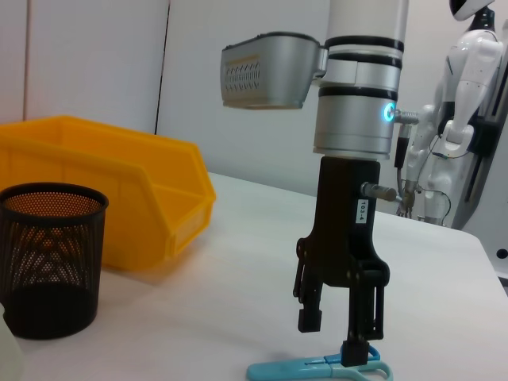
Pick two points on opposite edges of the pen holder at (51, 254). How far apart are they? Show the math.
True size: about 13.0 cm
Edge pixels: (54, 182), (54, 338)
Size in the image = 338 - 182 = 156 px
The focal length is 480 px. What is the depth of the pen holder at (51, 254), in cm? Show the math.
Distance = focal length * true size / size in the image = 480 * 13.0 / 156 = 40.0 cm
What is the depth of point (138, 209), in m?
0.471
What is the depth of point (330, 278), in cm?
35.4
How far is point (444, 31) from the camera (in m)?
2.517
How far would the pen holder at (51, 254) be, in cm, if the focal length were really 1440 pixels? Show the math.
Distance = focal length * true size / size in the image = 1440 * 13.0 / 156 = 120.0 cm
